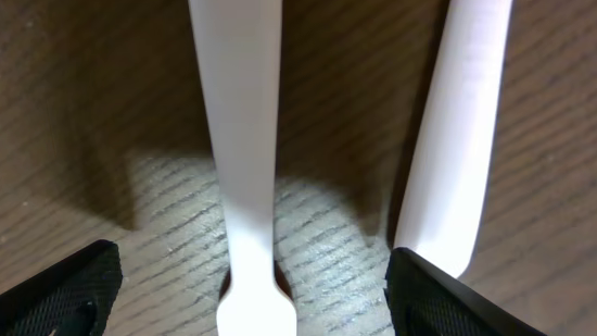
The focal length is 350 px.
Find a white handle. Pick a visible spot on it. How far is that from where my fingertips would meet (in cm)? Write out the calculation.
Where the fingertips would meet: pixel (250, 272), depth ≈ 9.5 cm
White handle: pixel (447, 177), depth ≈ 9.7 cm
Ahead = object depth - fingertip depth = 9.7 - 9.5 = 0.2 cm
Right of the fingertips ≈ 5.5 cm
Down from the fingertips ≈ -2.5 cm
Straight-line distance = √(ahead² + right² + down²) = √(0.2² + 5.5² + (-2.5)²) = 6.0 cm
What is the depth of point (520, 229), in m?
0.104
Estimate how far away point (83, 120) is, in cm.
9.8
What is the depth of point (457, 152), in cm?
9.5
